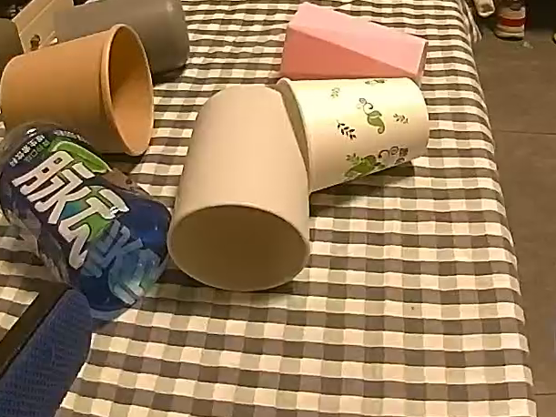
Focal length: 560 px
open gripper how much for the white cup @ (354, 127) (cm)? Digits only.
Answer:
5.7
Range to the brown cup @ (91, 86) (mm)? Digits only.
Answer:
324
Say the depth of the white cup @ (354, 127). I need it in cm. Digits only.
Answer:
31.5
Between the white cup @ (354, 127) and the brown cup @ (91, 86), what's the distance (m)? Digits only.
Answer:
0.162
